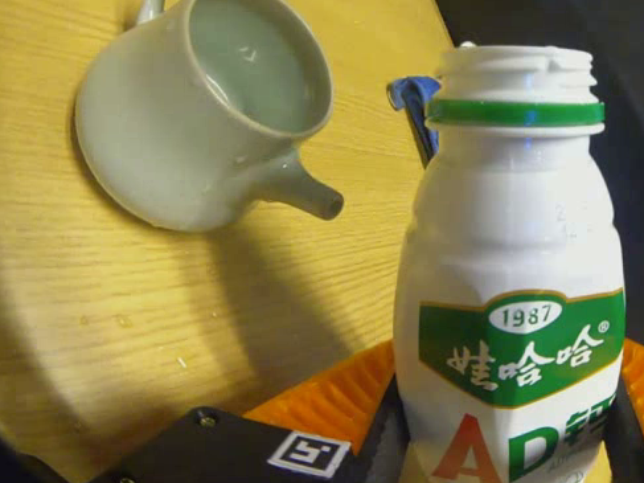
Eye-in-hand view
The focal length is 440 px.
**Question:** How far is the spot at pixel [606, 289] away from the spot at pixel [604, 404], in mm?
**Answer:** About 42 mm apart.

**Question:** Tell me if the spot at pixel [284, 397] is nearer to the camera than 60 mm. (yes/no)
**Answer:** No.

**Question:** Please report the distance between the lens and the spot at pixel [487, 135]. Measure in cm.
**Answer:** Approximately 7.0 cm.

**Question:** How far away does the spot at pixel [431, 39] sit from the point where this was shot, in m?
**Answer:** Its depth is about 0.428 m.

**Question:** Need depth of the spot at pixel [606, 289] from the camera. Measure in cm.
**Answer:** Somewhere near 6.9 cm.

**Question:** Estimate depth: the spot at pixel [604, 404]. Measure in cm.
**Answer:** The camera is 8.3 cm from the spot at pixel [604, 404].

